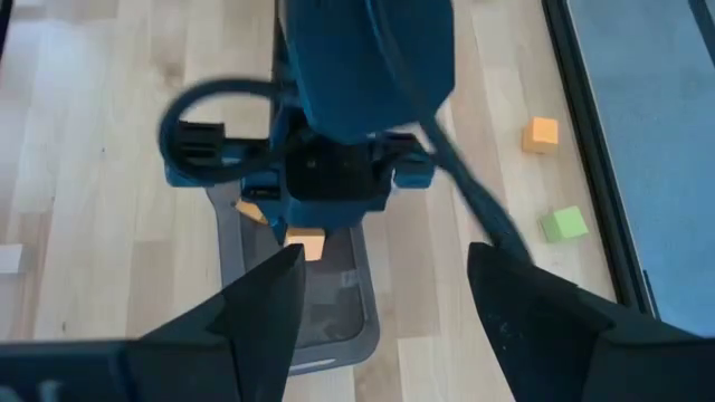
The side offset from the fingertips to the small tan block seen at x=540, y=139 works out to 19.8 cm right.
The light green cube seen at x=562, y=223 is located 34.3 cm from the end effector's fingertips.
The distance between the camera and the small tan block seen at x=540, y=139 comes out to 41.0 cm.
